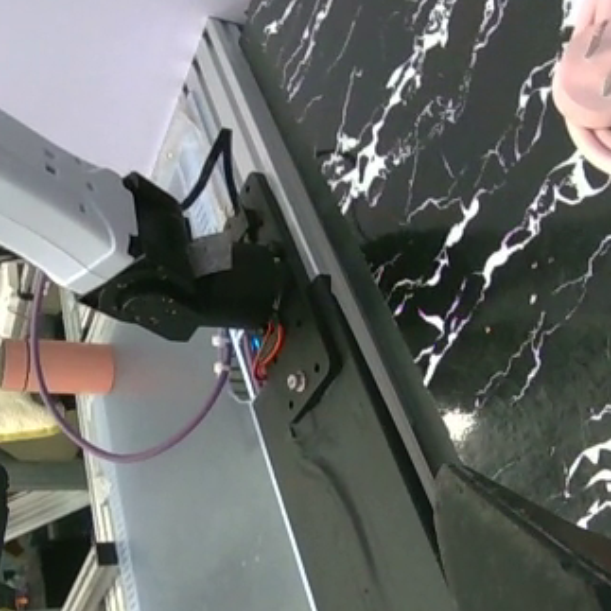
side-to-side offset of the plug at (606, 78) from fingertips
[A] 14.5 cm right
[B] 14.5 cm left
A
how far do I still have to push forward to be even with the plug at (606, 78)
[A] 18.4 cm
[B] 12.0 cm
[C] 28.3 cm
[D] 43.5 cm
A
